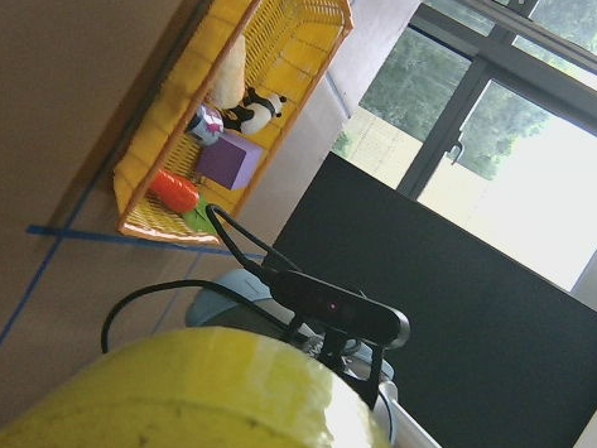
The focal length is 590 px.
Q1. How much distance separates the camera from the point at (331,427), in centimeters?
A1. 15.3 cm

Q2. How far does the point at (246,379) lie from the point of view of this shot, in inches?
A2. 5.9 in

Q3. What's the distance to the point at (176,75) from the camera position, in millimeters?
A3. 616 mm

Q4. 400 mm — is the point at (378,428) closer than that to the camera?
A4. yes

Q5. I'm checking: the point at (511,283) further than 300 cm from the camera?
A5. no

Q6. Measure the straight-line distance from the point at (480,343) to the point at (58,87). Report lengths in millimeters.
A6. 1094 mm

